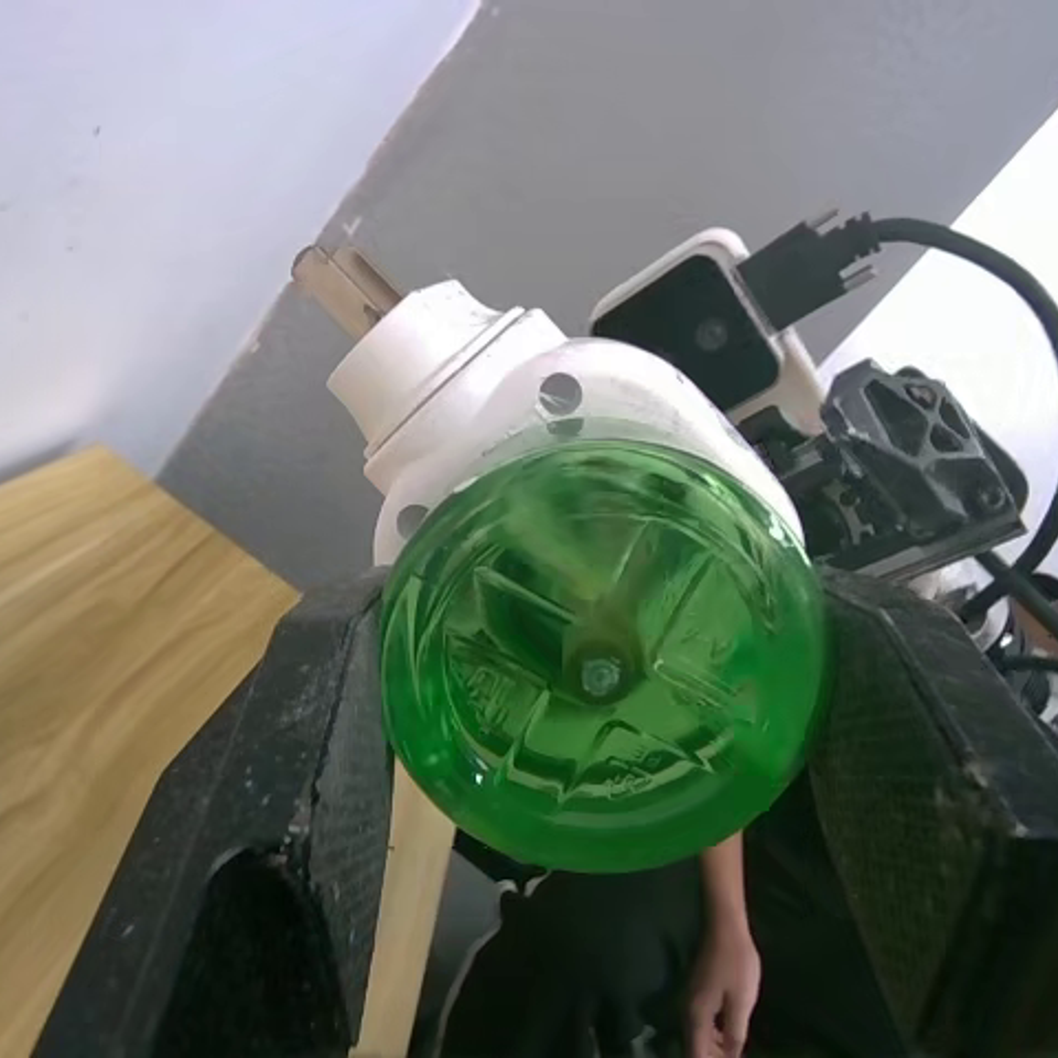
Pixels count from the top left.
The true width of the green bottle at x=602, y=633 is 4 centimeters.
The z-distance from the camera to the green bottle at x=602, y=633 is 9 centimeters.
